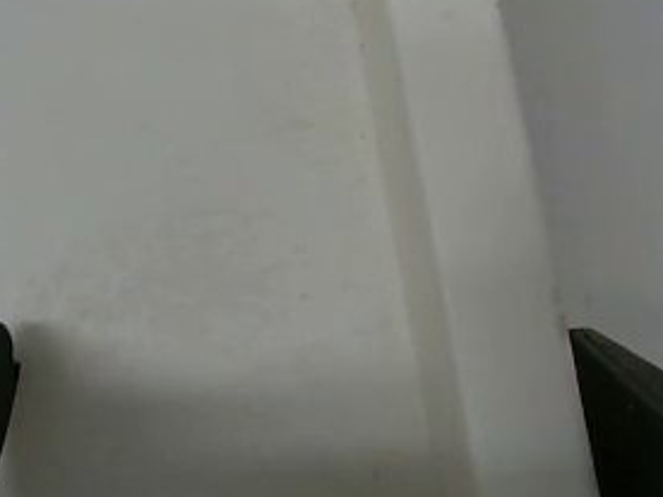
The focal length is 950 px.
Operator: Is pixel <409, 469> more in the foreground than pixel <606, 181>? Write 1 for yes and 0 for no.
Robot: 1
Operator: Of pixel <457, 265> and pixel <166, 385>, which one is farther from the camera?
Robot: Pixel <166, 385>
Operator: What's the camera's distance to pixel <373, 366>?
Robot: 14.7 centimeters
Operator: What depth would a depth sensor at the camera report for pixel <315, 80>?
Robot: 15.3 centimeters
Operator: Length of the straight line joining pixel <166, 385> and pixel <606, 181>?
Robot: 29.4 centimeters
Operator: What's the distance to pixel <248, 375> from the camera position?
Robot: 14.7 centimeters
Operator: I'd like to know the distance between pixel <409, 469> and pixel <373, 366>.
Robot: 1.7 centimeters
